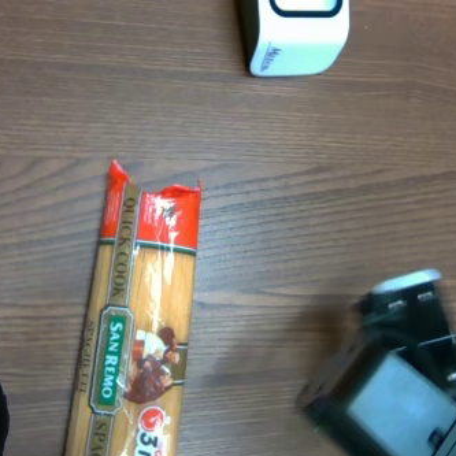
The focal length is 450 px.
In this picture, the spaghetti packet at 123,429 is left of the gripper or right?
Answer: Left, no doubt.
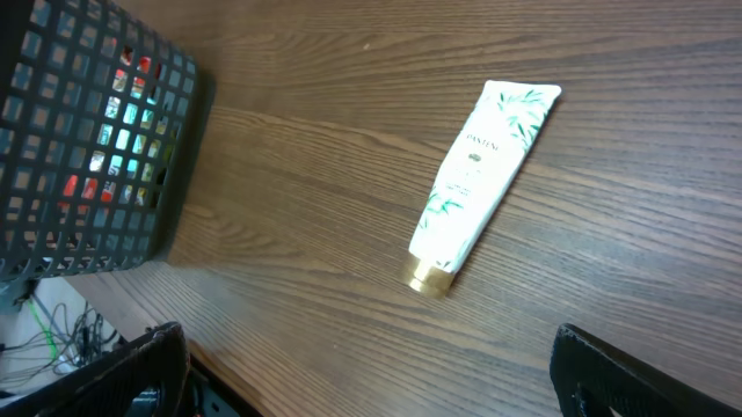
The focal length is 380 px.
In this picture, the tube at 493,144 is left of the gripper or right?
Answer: Right, no doubt.
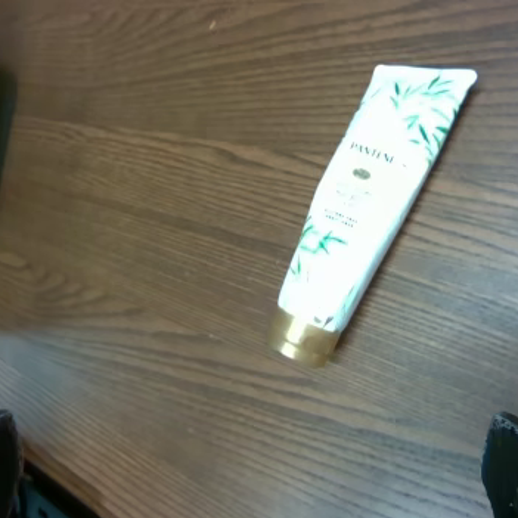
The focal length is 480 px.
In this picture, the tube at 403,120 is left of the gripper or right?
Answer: Right, no doubt.
